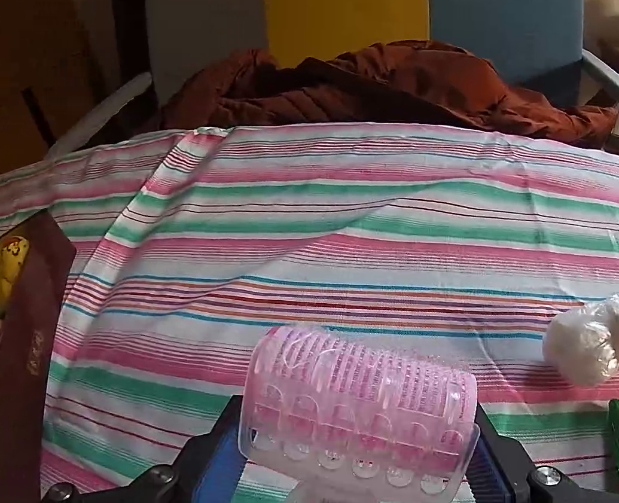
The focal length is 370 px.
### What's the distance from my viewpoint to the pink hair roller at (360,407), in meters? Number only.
0.090

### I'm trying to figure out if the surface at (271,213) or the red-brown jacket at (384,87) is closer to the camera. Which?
surface at (271,213)

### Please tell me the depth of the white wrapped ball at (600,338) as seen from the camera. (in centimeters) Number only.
13.6

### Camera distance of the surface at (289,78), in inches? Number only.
19.8

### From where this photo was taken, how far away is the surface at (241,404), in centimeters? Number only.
10.4

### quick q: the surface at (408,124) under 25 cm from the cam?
No.

